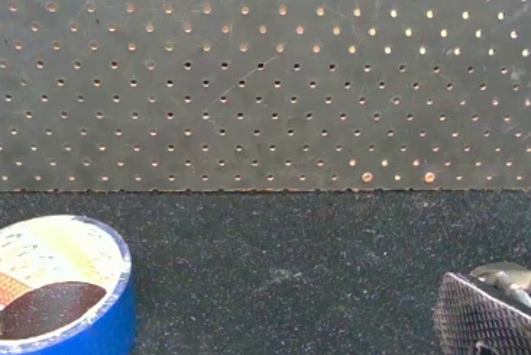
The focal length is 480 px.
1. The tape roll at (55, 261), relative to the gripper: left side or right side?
Left.
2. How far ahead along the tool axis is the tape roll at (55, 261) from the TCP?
140 mm.
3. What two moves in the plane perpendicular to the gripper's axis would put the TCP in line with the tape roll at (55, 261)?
Left by 101 mm / down by 126 mm.
